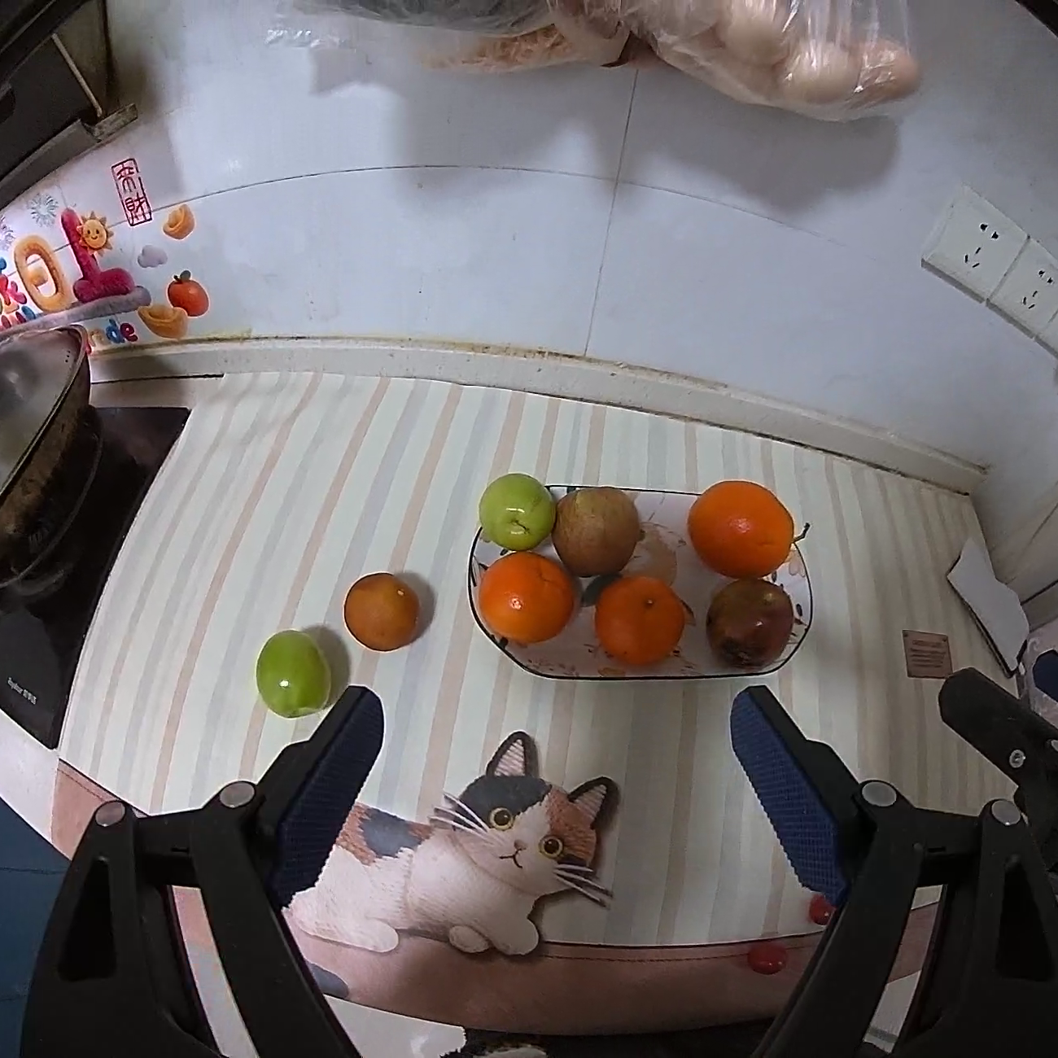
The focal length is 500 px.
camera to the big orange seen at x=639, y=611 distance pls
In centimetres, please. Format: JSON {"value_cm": 32.8}
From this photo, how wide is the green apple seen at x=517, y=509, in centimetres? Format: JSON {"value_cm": 5.3}
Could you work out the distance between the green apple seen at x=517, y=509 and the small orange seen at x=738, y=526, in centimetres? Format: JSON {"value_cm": 16.0}
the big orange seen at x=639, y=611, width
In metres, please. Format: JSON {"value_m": 0.064}
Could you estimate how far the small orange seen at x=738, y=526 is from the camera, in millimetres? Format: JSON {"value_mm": 347}
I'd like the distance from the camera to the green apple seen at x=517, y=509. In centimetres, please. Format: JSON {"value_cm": 33.3}
